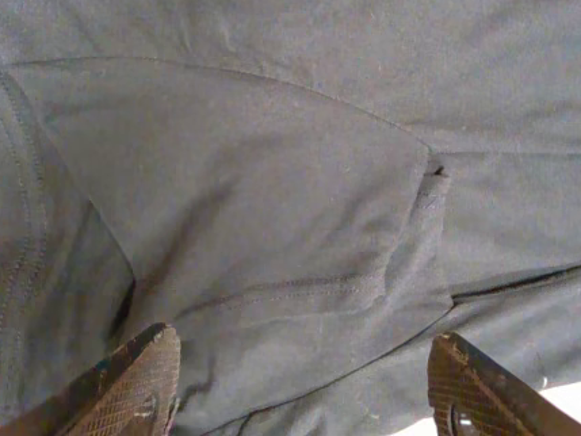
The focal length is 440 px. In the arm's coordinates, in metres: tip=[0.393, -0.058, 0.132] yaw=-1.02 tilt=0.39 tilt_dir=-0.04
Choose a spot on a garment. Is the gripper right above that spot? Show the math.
Garment: pixel (331, 153)
Where the gripper would land: (246, 221)
Error right in the image ~ 0.044 m
Error up in the image ~ 0.036 m
Image right, in the arm's axes = (cos(yaw), sin(yaw)) = (cos(-1.02), sin(-1.02)) = (0.523, -0.852)
Image up, in the arm's axes = (-sin(yaw), cos(yaw)) = (0.852, 0.523)
Move = error right * image right + error up * image up = 0.044 * (0.523, -0.852) + 0.036 * (0.852, 0.523) = (0.054, -0.019) m
Goal = tip + move = (0.393, -0.058) + (0.054, -0.019) = (0.447, -0.077) m
Distance to move = sqrt(0.054**2 + (-0.019)**2) = 0.057 m
Lined up (within 0.02 m)? 0.057 >= 0.02, so no
